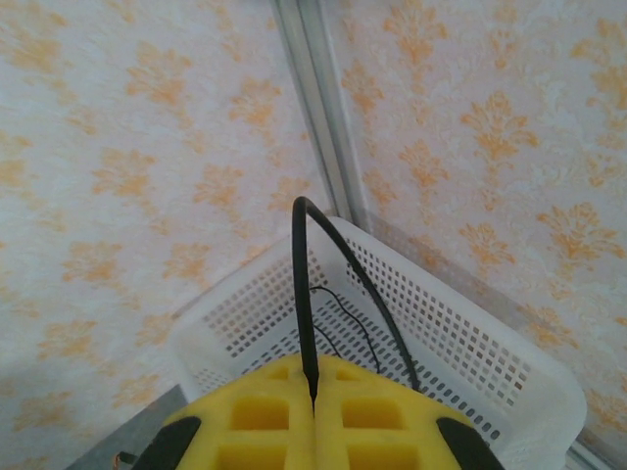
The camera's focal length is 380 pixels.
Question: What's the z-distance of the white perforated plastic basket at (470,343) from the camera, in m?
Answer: 0.381 m

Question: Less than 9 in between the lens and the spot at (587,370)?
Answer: nope

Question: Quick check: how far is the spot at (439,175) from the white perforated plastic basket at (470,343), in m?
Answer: 0.171 m

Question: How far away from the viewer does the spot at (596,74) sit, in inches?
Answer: 7.8 in

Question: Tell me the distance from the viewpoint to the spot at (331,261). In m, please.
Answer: 0.529 m

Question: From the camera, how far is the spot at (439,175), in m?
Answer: 0.349 m

